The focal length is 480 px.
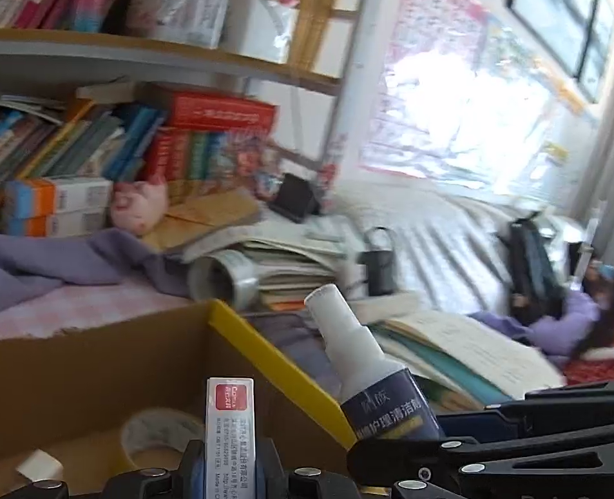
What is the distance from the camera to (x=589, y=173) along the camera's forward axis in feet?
10.38

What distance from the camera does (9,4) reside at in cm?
48.7

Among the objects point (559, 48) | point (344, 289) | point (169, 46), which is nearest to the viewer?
point (169, 46)

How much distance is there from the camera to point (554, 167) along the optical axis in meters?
2.60

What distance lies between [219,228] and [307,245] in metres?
0.13

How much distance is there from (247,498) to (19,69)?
79.1 cm

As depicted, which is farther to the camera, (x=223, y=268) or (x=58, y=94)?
(x=58, y=94)

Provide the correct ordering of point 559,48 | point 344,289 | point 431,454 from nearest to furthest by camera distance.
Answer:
point 431,454, point 344,289, point 559,48

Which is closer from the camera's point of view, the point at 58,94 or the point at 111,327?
the point at 111,327

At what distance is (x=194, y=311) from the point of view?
0.39 m

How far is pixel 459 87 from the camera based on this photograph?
1.61 m

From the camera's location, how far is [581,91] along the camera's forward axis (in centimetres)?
244.0

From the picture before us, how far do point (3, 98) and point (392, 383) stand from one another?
62.5 cm

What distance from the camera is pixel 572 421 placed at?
168 mm

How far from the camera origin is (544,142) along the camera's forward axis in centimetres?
233.8

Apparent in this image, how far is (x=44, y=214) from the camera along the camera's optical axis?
22.95 inches

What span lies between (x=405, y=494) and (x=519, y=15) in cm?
205.8

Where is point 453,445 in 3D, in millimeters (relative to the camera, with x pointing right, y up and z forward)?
(51, -64, 148)

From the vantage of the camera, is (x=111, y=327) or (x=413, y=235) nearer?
(x=111, y=327)

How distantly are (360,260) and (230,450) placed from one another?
1.961 feet

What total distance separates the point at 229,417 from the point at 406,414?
7.9 centimetres

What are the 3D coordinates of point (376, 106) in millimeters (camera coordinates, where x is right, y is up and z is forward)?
(211, 425, 1370)

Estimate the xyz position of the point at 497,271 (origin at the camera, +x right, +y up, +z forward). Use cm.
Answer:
(70.1, -5.6, 167.2)
